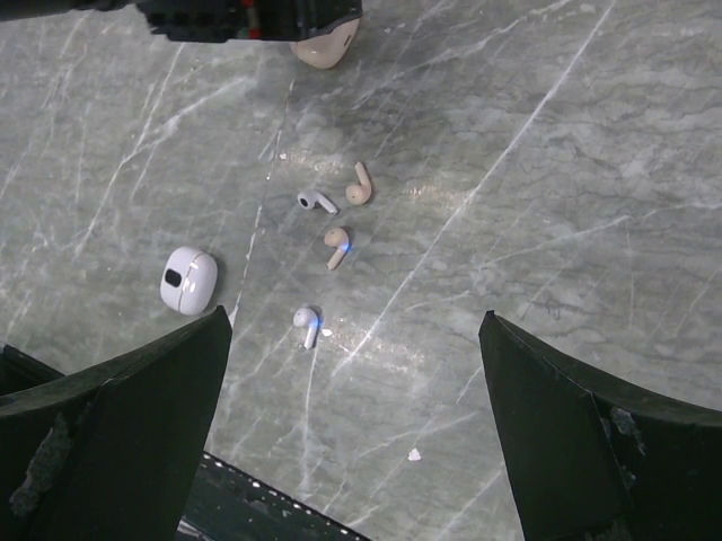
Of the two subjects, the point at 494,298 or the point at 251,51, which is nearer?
the point at 494,298

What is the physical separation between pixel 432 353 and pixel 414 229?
0.09m

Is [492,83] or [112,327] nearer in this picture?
[492,83]

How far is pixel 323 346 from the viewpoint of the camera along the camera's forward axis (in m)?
0.34

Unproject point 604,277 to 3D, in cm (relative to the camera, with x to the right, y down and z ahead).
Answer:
(14.4, 0.6, 27.0)

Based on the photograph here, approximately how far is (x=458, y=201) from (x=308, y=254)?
0.392ft

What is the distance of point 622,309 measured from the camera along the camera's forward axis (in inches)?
10.47

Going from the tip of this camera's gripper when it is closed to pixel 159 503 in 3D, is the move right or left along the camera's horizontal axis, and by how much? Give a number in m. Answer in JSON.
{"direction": "left", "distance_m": 0.043}

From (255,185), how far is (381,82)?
0.13 m

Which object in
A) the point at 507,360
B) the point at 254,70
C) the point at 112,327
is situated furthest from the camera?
the point at 112,327

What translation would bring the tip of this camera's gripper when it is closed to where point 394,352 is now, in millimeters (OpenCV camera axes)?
(23, 41, 166)

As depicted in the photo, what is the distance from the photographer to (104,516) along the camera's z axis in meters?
0.08

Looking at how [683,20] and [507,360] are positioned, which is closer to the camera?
[507,360]

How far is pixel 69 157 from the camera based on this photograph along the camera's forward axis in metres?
0.44

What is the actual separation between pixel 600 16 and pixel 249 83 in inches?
10.18

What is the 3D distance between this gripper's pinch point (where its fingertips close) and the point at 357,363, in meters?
0.18

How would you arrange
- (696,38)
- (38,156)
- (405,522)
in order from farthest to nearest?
(38,156)
(405,522)
(696,38)

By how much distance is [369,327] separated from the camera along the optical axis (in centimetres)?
32.2

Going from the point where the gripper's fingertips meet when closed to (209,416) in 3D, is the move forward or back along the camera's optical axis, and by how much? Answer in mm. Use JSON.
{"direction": "back", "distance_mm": 19}

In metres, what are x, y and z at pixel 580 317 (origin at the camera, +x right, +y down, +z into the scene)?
(0.131, 0.030, 0.274)

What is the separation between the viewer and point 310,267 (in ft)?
1.12

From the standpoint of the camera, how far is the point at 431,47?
310mm

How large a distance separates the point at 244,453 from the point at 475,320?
0.713ft

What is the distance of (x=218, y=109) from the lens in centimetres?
37.4

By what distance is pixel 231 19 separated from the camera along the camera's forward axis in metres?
0.22

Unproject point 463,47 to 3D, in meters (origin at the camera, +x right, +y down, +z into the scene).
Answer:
(0.064, -0.151, 0.302)

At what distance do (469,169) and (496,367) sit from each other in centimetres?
19.7
